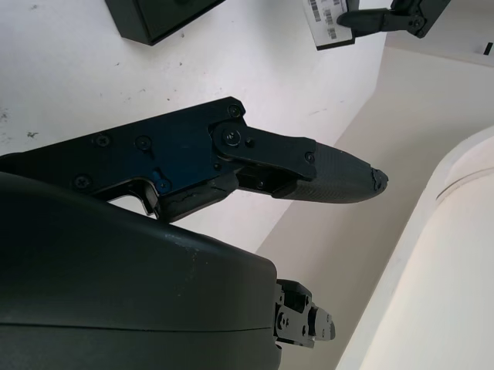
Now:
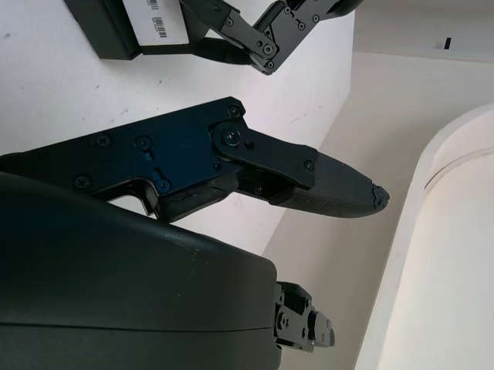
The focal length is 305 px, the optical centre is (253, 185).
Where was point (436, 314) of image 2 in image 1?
[428, 323]
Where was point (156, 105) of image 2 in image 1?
[174, 87]
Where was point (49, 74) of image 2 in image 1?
[72, 48]
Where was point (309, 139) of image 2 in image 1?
[326, 133]
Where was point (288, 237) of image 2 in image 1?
[292, 228]
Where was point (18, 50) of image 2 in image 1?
[43, 22]
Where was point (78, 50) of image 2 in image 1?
[102, 26]
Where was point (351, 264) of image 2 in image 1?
[351, 262]
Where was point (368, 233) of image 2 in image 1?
[373, 234]
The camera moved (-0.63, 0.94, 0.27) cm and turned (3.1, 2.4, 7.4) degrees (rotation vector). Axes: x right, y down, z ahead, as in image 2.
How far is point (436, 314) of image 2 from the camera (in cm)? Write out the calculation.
Same point in image 1: (428, 323)
Lens distortion: small
Corrected for the turn = (428, 323) rotated by (-3.1, -2.4, -7.4) degrees = (433, 317)
Parallax in x = 433 - 436 = -3 px, too small to triangulate
Depth by eye ≈ 74.2 cm
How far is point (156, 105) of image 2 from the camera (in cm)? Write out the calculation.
Same point in image 1: (174, 87)
Lens distortion: small
Corrected for the turn = (174, 87) rotated by (-3.1, -2.4, -7.4) degrees = (151, 115)
Parallax in y = 115 - 105 = 10 px
Pixels from centre = 115 - 185 = -70 px
Depth = (focal length · move down - pixels from centre · move ahead) / parallax = (305 · 0.94 - (-70) · 0.27) / 10 = (286.7 - (-18.9)) / 10 = 305.6 / 10 = 30.6 cm
